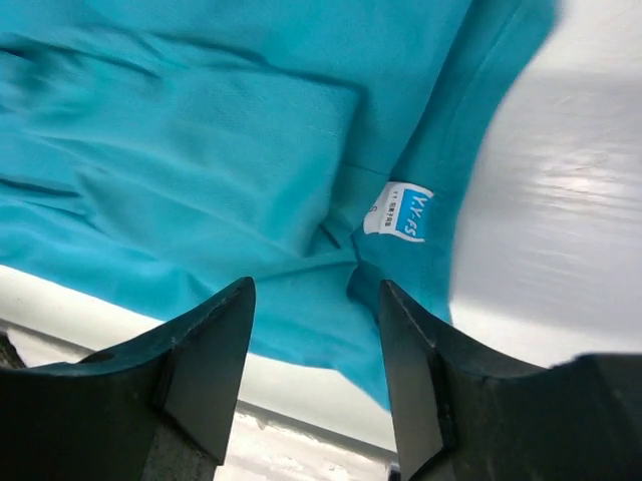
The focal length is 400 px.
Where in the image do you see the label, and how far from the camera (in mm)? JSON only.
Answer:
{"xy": [399, 212], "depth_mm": 168}

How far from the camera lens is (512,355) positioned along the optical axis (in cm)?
19.7

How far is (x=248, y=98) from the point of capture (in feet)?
0.45

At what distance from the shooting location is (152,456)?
0.236 feet

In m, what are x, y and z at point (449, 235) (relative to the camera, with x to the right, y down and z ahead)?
(0.051, -0.001, 0.166)

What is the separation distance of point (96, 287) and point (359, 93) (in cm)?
24.2

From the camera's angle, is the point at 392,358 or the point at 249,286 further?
the point at 249,286

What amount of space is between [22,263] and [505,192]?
33.4 centimetres

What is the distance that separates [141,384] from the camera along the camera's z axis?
0.07 metres

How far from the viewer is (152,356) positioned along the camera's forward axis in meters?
0.08

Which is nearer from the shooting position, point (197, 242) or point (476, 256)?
point (476, 256)

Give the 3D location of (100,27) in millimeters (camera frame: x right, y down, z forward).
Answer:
(-85, -78, 144)

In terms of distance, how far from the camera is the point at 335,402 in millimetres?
278

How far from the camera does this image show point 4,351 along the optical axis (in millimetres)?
422

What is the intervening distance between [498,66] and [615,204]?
66mm

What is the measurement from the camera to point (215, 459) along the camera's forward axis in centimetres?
10.7

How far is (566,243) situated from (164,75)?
0.17 meters

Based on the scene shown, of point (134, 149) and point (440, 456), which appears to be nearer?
point (440, 456)
